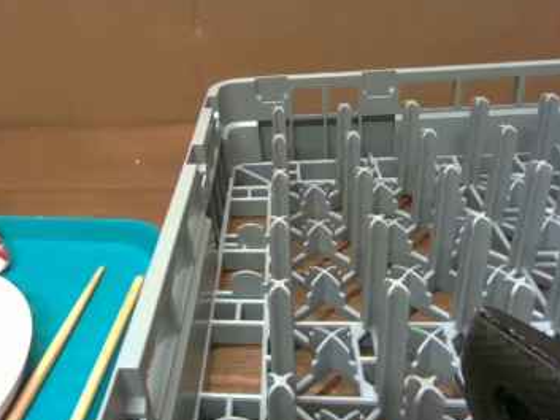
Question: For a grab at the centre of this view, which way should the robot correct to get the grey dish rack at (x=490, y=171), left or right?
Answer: Right.

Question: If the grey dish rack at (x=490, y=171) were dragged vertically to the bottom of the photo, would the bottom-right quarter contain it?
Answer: Yes.

